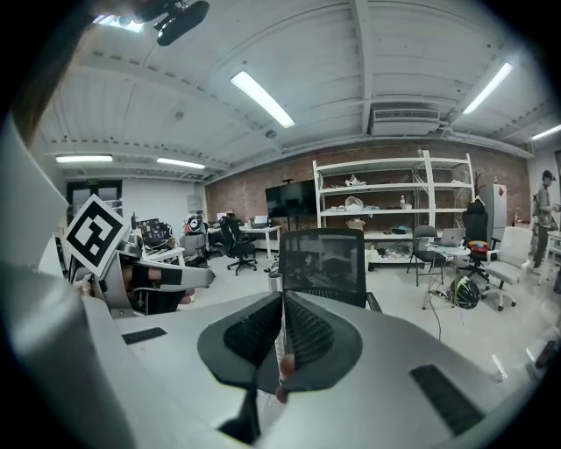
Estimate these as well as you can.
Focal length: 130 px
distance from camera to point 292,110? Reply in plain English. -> The picture puts point 292,110 at a depth of 6.6 ft.
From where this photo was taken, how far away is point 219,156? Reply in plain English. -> From the viewpoint of this photo, point 219,156 is 11.8 ft away.
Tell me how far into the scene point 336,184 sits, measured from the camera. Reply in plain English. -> Point 336,184 sits 9.5 ft from the camera.
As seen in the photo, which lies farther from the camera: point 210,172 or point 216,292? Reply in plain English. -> Given point 210,172 and point 216,292, the farther one from the lens is point 210,172.
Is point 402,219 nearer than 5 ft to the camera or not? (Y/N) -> N
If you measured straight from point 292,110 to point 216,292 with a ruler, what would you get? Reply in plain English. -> As the crow flies, point 292,110 to point 216,292 is 11.5 ft.
